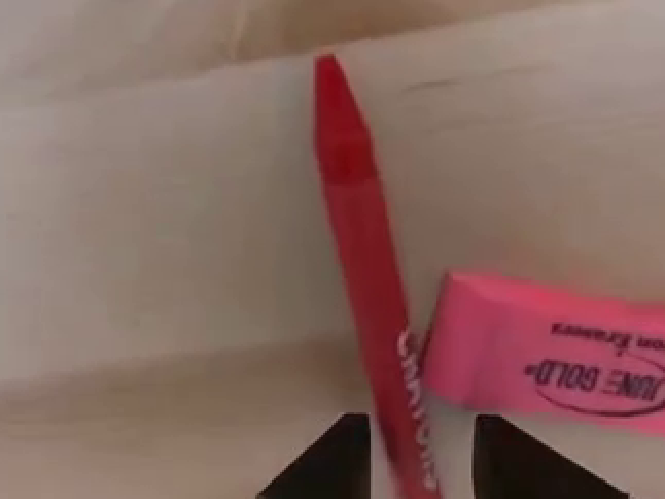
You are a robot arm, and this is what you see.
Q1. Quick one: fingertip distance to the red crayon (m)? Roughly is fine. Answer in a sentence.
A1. The red crayon lies roughly 0.02 m from the fingertips.

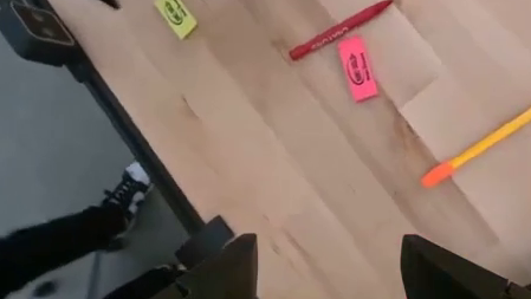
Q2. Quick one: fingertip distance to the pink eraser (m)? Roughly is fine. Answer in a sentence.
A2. The pink eraser lies roughly 0.22 m from the fingertips.

